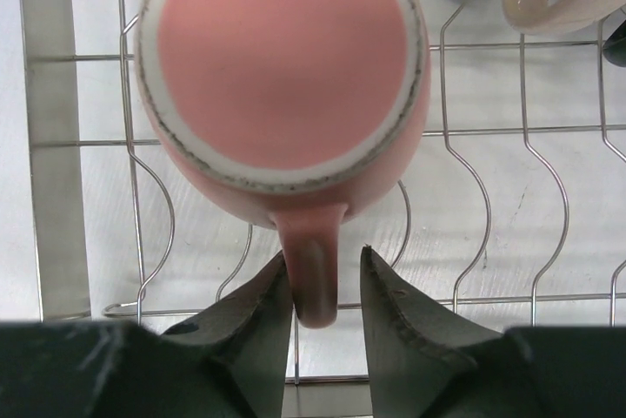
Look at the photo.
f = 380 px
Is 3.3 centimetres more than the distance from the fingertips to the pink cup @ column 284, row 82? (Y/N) N
